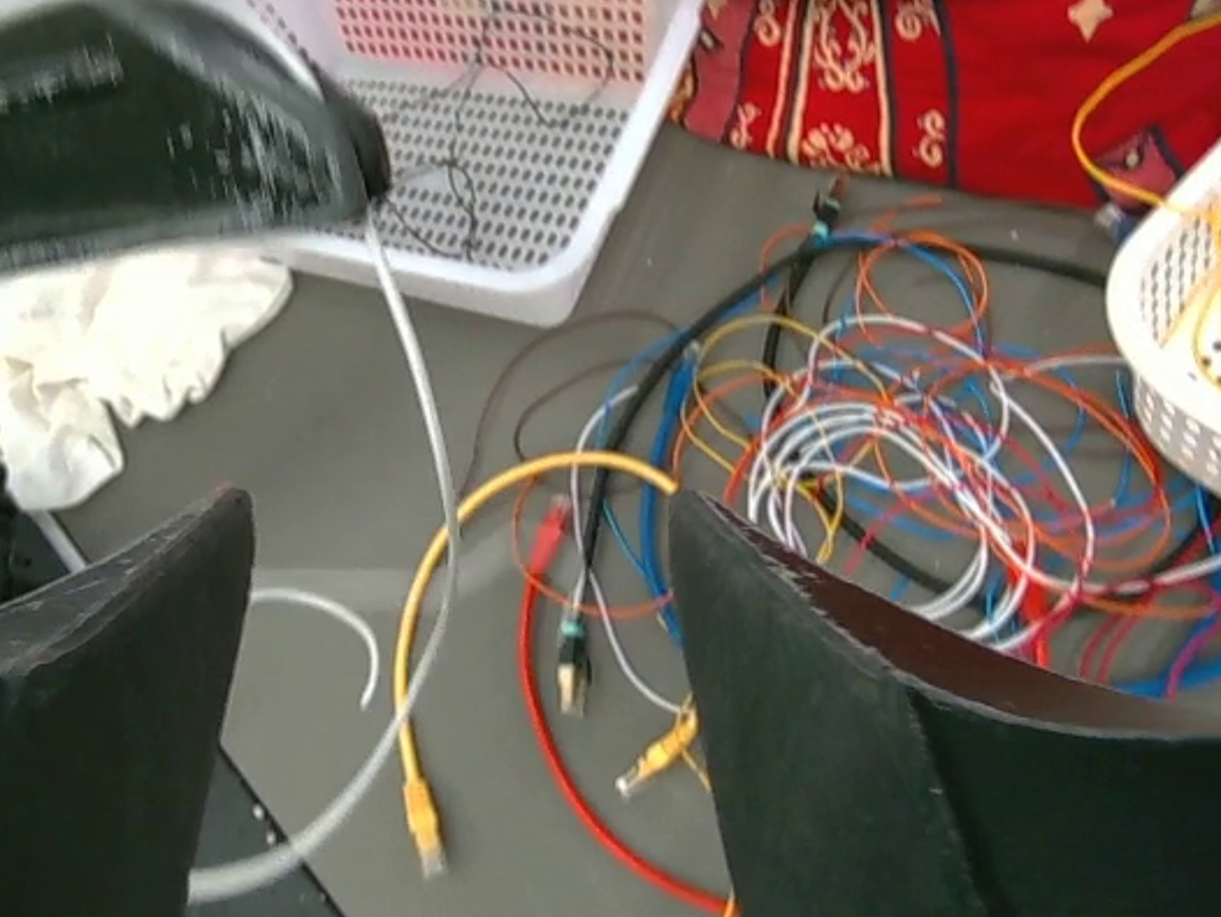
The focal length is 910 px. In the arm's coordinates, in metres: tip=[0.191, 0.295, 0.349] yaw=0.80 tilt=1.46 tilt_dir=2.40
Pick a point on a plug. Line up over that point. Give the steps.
Plug: at (425, 820)
Going straight down, the gripper lands at: (652, 810)
Error right in the picture ≈ -0.106 m
Error up in the picture ≈ -0.001 m
Picture right, in the arm's axes = (cos(yaw), sin(yaw)) = (cos(0.80), sin(0.80)) = (0.697, 0.717)
Picture up, in the arm's axes = (-sin(yaw), cos(yaw)) = (-0.717, 0.697)
Move = error right × picture right + error up × picture up = -0.106 × (0.697, 0.717) + (-0.001) × (-0.717, 0.697) = (-0.073, -0.077) m
New position = tip + move = (0.191, 0.295) + (-0.073, -0.077) = (0.118, 0.218) m
Length of the move = √((-0.073)² + (-0.077)²) = 0.106 m
Lined up before the move (within 0.02 m)? 0.106 ≥ 0.02, so no
